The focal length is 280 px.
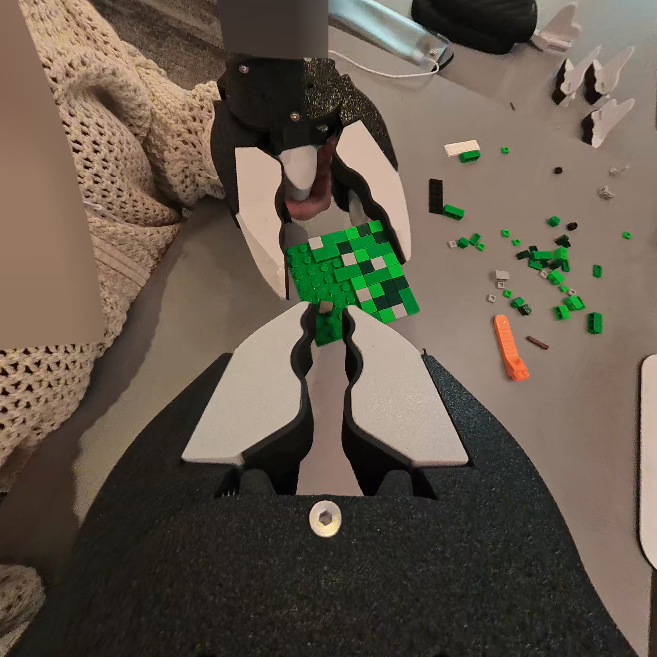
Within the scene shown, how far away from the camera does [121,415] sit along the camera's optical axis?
239mm

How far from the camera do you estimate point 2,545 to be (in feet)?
0.680

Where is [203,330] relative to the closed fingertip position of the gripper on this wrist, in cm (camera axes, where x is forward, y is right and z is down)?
(12.3, -12.1, 1.2)

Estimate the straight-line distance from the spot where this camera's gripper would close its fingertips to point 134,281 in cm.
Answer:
21.2

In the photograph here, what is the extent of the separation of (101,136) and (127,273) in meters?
0.099

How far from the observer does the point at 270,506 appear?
0.051 metres

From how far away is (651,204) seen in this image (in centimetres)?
39.1

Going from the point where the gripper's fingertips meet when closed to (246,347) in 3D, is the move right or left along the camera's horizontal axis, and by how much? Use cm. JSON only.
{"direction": "left", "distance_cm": 2.9}

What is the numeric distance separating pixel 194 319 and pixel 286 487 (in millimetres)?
177

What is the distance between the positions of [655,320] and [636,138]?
1.162 feet

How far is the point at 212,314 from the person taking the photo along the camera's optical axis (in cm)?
27.1

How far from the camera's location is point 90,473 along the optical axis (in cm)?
22.6

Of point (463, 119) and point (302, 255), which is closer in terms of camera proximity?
point (302, 255)

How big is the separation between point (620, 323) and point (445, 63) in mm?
433

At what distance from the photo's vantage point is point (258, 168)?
163 mm

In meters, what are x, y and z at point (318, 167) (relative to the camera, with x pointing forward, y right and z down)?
(0.211, -0.008, -0.123)

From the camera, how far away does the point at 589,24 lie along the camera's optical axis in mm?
531

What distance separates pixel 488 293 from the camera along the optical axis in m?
0.320

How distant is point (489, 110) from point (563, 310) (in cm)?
30.2

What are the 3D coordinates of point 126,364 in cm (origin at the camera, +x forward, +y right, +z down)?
(25.0, -18.3, 3.3)

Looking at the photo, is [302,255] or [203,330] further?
[203,330]

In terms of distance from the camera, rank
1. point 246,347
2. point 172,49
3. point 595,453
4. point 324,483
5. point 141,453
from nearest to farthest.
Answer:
point 141,453 → point 246,347 → point 324,483 → point 595,453 → point 172,49

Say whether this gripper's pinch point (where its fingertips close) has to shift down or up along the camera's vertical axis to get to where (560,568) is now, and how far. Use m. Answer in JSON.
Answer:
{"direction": "down", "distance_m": 0.051}

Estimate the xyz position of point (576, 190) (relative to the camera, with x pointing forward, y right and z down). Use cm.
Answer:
(37.8, 34.0, -19.0)

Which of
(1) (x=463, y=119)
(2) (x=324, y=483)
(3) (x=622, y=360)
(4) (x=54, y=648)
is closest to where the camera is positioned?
(4) (x=54, y=648)

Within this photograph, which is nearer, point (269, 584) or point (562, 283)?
point (269, 584)

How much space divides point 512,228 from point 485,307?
0.119m
